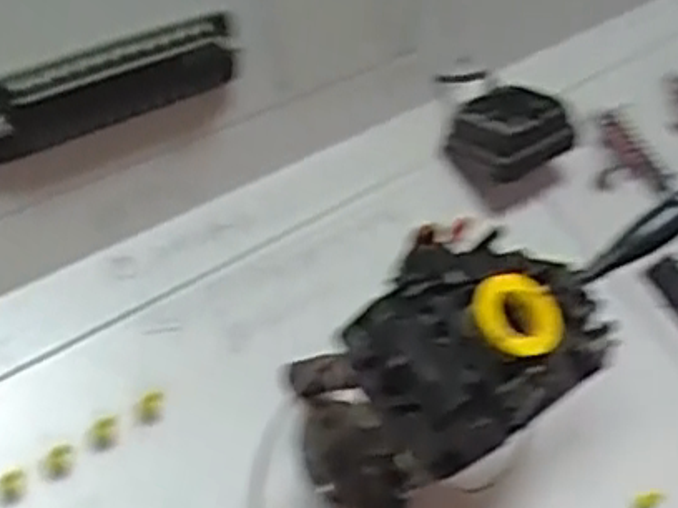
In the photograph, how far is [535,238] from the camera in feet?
3.002

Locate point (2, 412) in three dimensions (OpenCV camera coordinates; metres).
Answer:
(-0.201, 0.095, 0.575)

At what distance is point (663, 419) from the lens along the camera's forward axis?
2.583ft

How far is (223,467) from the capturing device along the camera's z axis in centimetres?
61.5

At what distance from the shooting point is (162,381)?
0.614 metres

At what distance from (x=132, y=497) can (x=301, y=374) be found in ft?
0.453

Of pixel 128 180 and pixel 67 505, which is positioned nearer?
pixel 67 505

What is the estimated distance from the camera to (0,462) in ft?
1.838

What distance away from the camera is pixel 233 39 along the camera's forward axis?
0.675 m

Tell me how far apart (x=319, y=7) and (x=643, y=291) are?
36.2cm

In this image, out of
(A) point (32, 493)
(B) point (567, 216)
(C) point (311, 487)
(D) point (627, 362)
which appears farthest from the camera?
(B) point (567, 216)

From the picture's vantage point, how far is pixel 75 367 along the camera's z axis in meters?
0.598

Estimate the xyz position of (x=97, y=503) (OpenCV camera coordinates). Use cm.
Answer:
(-14.5, 15.0, 57.8)

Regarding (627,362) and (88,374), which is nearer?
(88,374)

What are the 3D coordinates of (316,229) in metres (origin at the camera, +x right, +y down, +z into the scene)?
(-0.018, -0.019, 0.762)

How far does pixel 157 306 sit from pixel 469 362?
256 mm

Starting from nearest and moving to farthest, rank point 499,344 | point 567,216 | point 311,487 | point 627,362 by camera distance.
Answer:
1. point 499,344
2. point 311,487
3. point 627,362
4. point 567,216

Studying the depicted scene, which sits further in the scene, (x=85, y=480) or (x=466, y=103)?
(x=466, y=103)

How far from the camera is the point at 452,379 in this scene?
0.471 meters

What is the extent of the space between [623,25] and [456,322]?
648 millimetres

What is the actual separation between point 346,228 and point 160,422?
23.8 centimetres

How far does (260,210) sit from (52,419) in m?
0.244

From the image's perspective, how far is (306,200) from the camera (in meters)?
0.790
